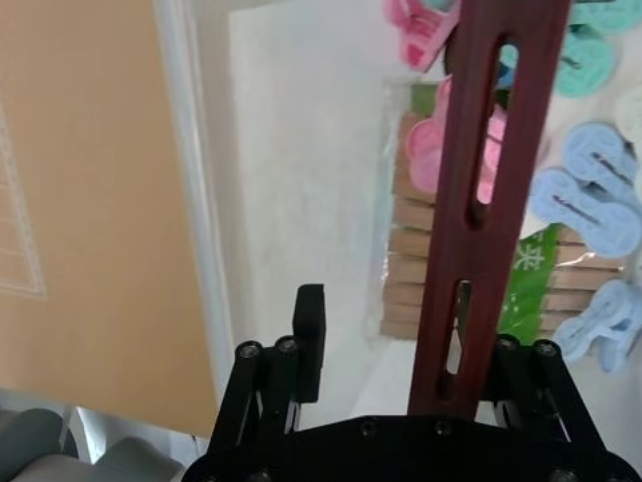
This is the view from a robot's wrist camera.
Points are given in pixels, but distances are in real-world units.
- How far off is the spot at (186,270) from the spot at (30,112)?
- 0.181 metres
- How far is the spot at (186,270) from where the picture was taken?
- 0.463 metres
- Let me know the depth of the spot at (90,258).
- 0.492 metres
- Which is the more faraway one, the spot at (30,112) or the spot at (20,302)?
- The spot at (20,302)
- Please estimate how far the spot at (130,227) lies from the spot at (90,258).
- 0.060 metres
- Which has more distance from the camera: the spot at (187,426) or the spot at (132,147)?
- The spot at (187,426)
